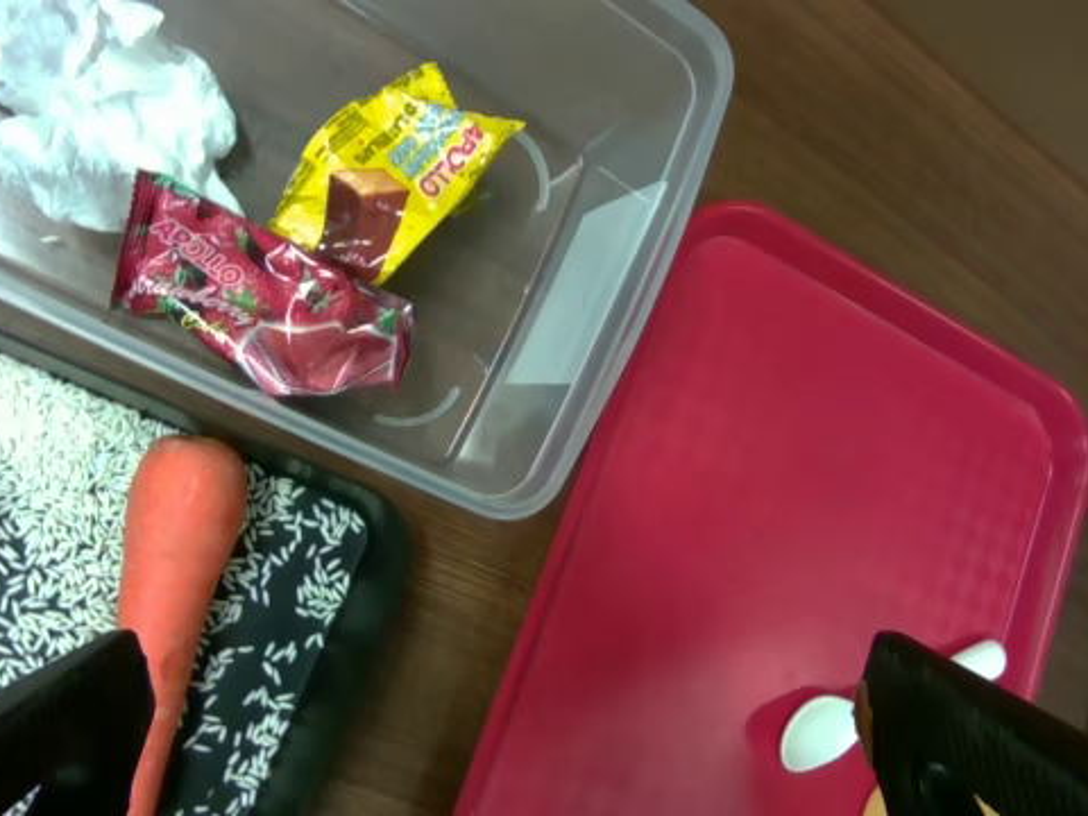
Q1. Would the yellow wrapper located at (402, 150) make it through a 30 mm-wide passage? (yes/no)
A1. no

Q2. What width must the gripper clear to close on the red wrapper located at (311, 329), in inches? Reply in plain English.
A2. The width of the red wrapper located at (311, 329) is 1.9 in.

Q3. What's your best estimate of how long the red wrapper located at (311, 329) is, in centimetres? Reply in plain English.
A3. The longest side of the red wrapper located at (311, 329) is approximately 10.5 cm.

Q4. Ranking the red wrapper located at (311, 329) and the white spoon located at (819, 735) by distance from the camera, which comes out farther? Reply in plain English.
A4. Of the red wrapper located at (311, 329) and the white spoon located at (819, 735), the more remote from the camera is the white spoon.

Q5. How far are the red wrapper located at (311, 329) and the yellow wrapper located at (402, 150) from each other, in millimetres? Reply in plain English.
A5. Measured in 3D, the distance from the red wrapper located at (311, 329) to the yellow wrapper located at (402, 150) is 77 mm.

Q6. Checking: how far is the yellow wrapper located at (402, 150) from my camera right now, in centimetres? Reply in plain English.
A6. The distance from the camera to the yellow wrapper located at (402, 150) is 27.6 cm.

